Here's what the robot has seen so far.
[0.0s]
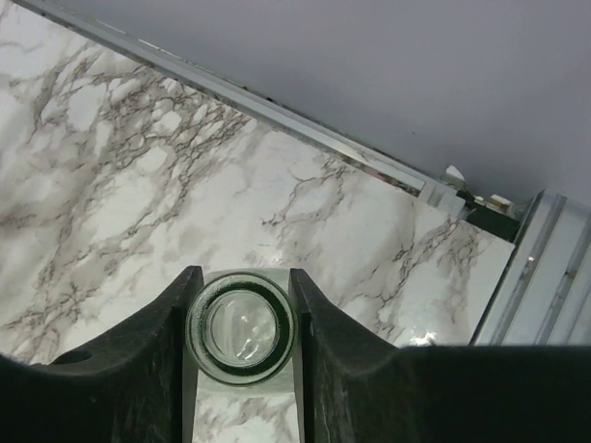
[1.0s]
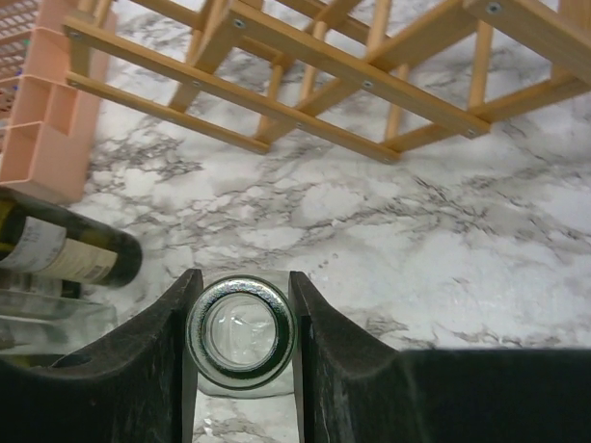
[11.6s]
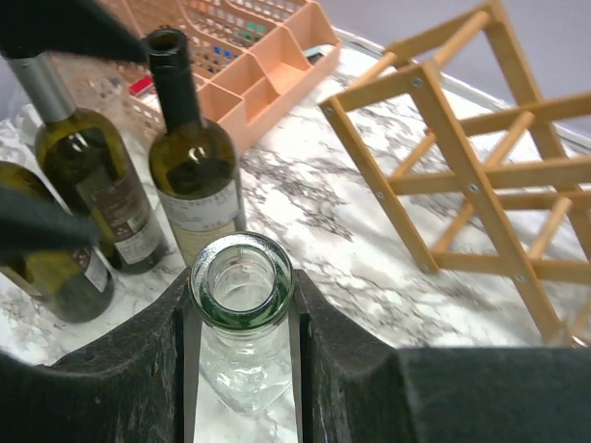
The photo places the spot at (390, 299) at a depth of 47 cm.
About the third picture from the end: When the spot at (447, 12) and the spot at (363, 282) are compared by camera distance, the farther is the spot at (363, 282).
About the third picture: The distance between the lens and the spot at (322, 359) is 7 cm.
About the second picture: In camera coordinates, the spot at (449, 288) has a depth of 41 cm.
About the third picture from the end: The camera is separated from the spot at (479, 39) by 27 cm.
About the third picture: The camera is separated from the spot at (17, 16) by 17 cm.
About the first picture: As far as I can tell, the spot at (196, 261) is 38 cm from the camera.
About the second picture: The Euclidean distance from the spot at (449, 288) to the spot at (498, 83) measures 22 cm.
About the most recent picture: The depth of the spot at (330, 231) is 52 cm.
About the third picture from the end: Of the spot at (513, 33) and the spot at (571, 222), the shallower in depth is the spot at (513, 33).
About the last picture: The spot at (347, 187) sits 56 cm from the camera.
